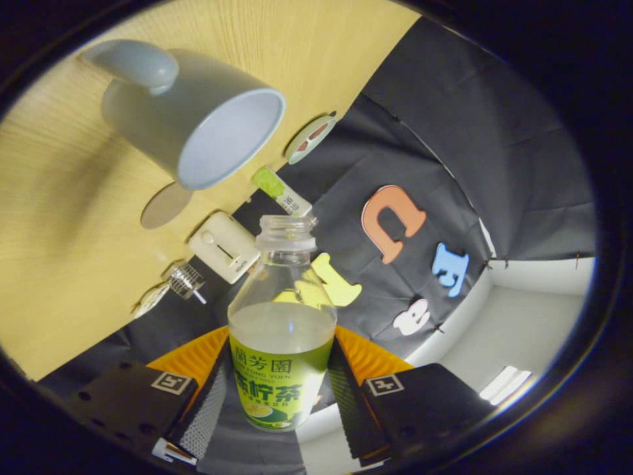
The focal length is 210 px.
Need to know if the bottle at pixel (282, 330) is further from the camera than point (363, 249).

No.

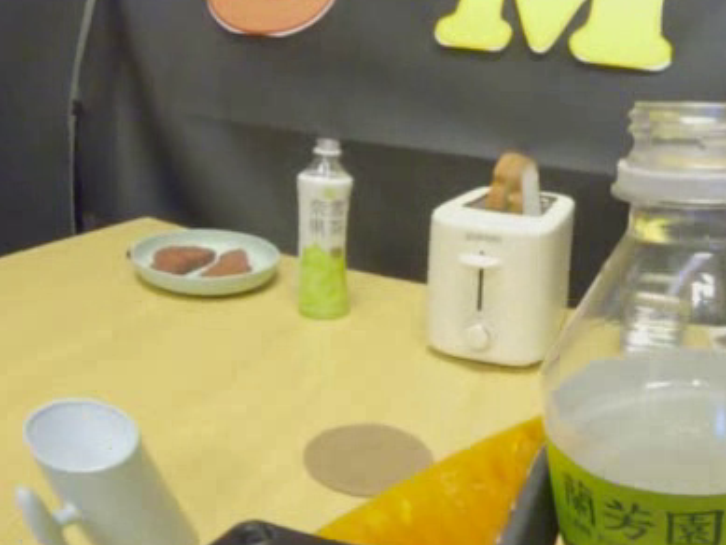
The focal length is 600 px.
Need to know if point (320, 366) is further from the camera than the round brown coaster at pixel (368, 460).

Yes.

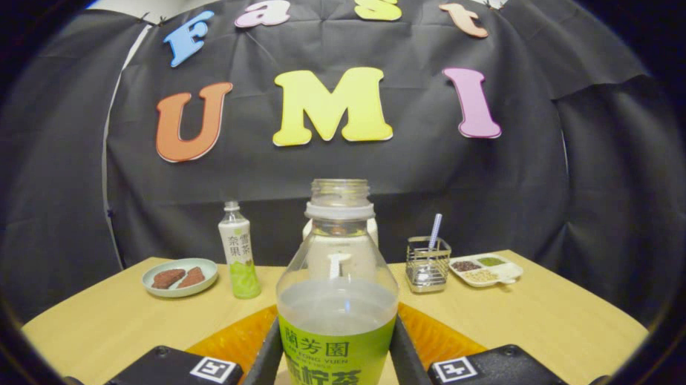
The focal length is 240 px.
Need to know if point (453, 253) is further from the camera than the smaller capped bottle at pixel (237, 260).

Yes.

